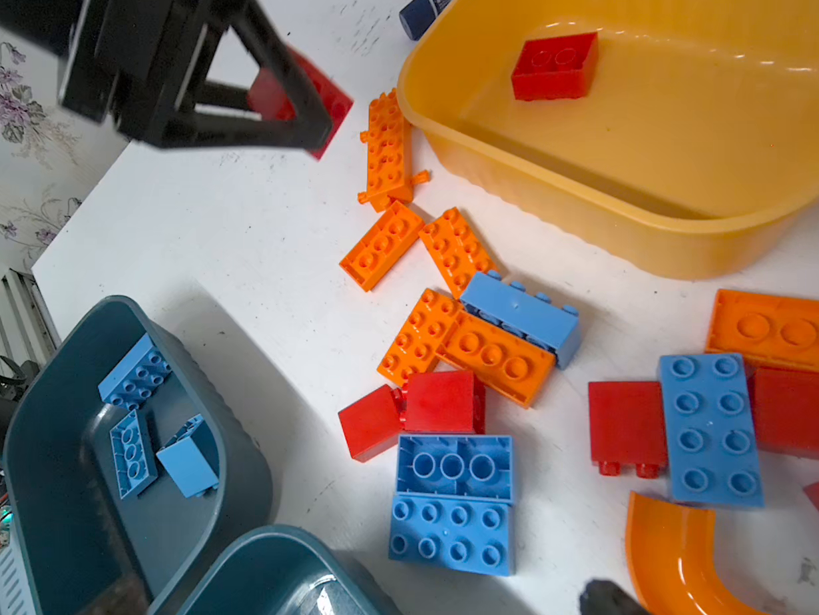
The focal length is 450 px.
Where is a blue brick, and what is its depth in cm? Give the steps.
Location: (704, 381)
Endpoints: (702, 355), (718, 504)
Size in the image = √((718 − 702)² + (504 − 355)²) = 150 px
Actual size ≈ 6.3 cm
Distance from the camera = focal length × actual size ÷ size in the image = 450 × 6.3 ÷ 150 = 18.9 cm
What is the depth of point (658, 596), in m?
0.193
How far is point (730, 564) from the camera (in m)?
0.196
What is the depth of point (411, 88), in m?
0.310
